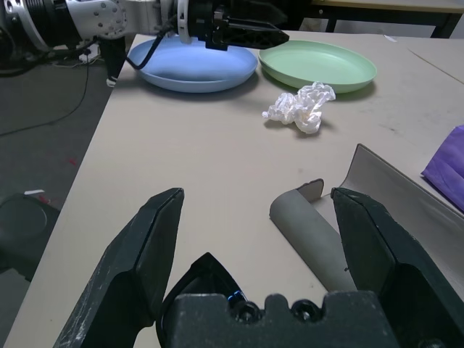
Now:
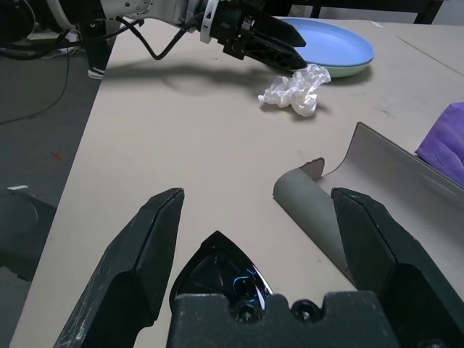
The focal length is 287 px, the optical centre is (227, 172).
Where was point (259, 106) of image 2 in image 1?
[263, 123]
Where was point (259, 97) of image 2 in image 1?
[263, 114]
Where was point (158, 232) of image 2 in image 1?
on the gripper
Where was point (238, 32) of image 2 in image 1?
moved
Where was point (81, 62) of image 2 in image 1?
[100, 71]
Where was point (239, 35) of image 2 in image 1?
moved
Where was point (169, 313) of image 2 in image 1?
[154, 335]
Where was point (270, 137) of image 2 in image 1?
[271, 155]
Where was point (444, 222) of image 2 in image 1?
[445, 250]
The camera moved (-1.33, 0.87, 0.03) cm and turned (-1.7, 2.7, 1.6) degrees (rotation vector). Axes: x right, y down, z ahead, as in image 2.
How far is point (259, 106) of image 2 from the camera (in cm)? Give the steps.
Same point in image 1: (263, 123)
Lens distortion: small
Without the rotation = (263, 123) rotated by (1.7, -2.7, -1.6) degrees = (248, 114)
Disparity in x = 248 − 259 = -11 px
Pixels from centre = 248 − 227 = 21 px
Depth = (focal length × move right − pixels from centre × move ahead) / disparity = (287 × (-1.33) − 21 × 0.03) / (-11) = (-381.71 − 0.63) / (-11) = -382.34 / (-11) = 34.8 cm
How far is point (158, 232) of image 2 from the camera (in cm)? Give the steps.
Same point in image 1: it moves with the camera, so can't triangulate
Depth ≈ 9.4 cm
